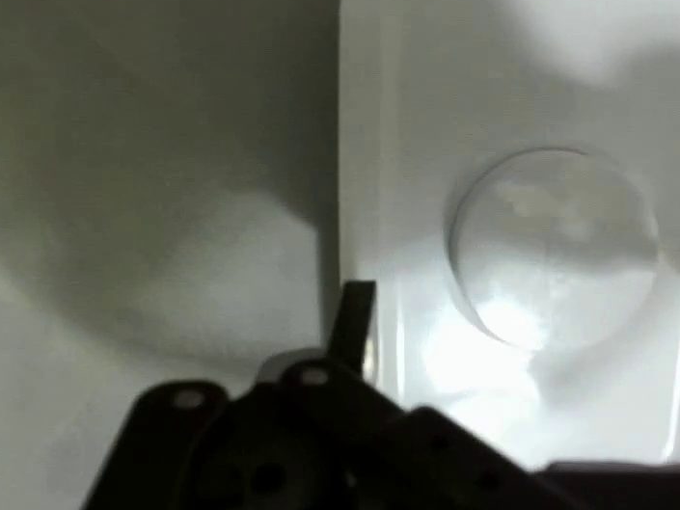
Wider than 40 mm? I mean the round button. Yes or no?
Yes
